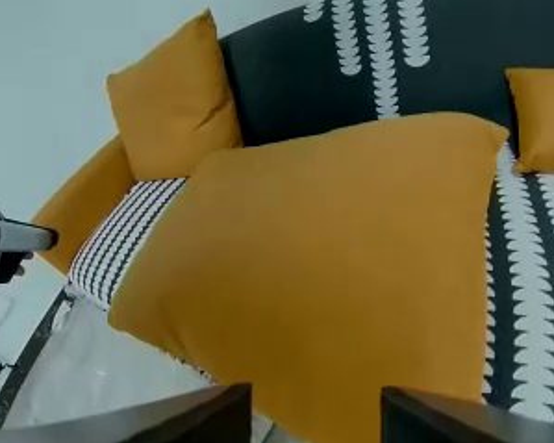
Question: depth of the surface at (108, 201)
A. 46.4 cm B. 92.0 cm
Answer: B. 92.0 cm

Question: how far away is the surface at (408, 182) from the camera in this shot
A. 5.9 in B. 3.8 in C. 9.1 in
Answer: C. 9.1 in

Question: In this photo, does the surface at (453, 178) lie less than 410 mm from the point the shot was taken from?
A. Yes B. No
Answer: A. Yes

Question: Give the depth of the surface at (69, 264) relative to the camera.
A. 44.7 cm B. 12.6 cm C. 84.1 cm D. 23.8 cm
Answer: C. 84.1 cm

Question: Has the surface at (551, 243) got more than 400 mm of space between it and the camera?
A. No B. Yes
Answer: A. No

